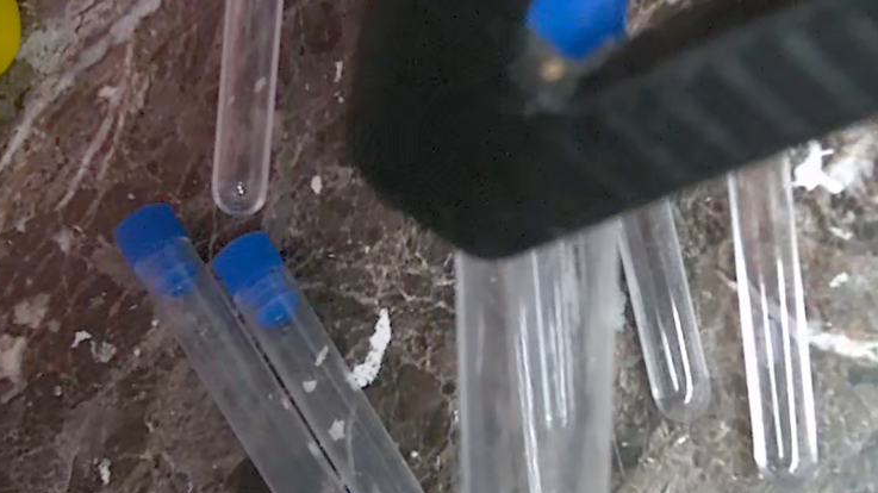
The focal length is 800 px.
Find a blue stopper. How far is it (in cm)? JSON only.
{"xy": [246, 267], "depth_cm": 20.0}
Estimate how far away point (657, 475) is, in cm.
19.7
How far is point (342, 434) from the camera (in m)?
0.202
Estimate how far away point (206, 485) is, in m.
0.210
